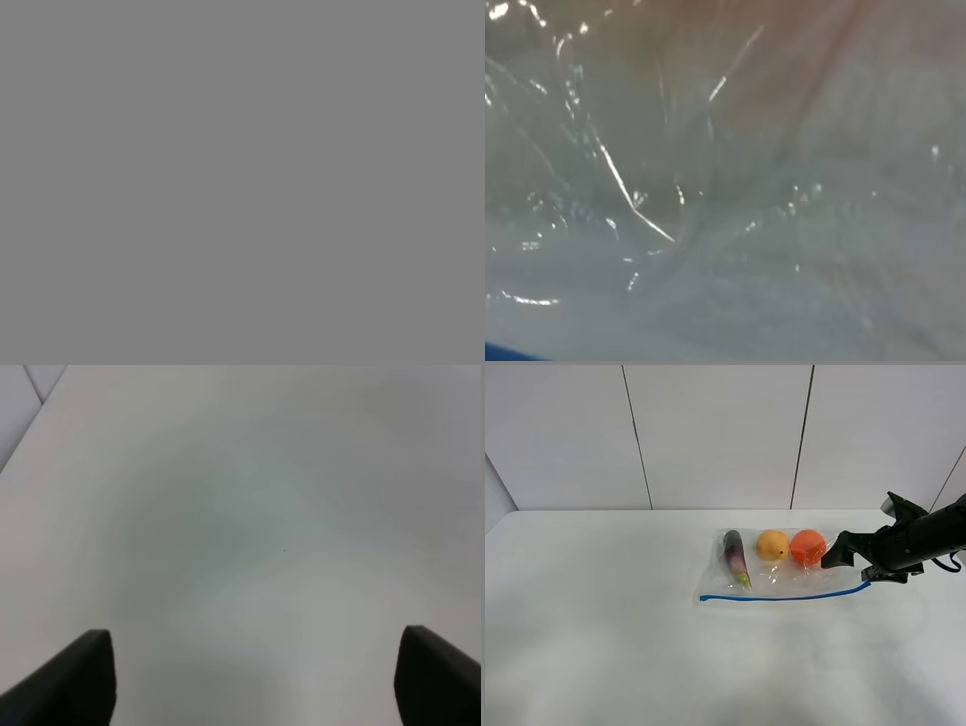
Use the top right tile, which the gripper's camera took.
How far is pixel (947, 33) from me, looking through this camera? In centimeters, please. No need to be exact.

20 cm

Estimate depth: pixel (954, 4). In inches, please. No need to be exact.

8 in

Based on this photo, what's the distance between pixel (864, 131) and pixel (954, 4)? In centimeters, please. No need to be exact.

4 cm

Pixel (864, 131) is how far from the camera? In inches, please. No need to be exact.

8 in

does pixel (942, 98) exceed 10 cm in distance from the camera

yes

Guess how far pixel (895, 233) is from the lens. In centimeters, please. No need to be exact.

20 cm

